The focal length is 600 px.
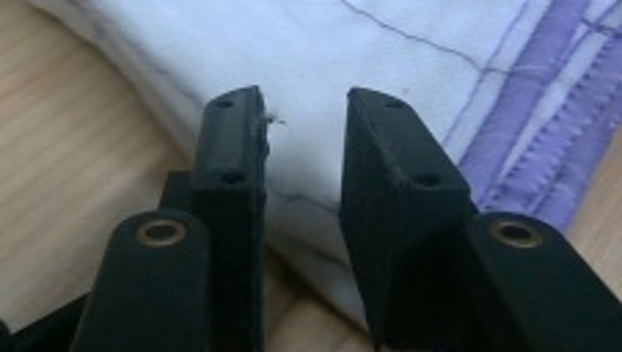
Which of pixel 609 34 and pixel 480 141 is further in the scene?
pixel 609 34

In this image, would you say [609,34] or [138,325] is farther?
[609,34]

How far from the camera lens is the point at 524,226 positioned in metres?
0.073

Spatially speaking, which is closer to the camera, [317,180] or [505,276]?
[505,276]

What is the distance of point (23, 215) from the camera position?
0.111 meters

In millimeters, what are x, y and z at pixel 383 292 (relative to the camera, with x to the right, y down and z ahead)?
(9, 15, 79)

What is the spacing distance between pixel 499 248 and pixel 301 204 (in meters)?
0.038

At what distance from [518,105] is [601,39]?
0.042 meters

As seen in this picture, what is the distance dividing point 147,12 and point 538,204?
83 mm

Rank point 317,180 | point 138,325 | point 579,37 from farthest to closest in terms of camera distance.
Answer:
1. point 579,37
2. point 317,180
3. point 138,325

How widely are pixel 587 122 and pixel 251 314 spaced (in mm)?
101

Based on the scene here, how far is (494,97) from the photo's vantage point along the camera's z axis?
0.129 metres

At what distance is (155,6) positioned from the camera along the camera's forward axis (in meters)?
0.103

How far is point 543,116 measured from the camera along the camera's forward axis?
0.443ft

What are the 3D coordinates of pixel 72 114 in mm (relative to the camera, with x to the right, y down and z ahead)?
(-52, -13, 124)

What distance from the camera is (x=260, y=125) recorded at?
0.086 metres

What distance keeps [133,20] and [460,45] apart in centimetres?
7.2

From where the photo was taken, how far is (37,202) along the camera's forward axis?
113 mm

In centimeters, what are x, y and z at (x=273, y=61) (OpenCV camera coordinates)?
(-0.7, -2.1, 10.7)

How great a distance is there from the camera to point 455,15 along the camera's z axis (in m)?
0.141

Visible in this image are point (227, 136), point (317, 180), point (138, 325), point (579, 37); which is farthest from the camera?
point (579, 37)

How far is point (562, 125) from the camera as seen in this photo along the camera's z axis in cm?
14.0
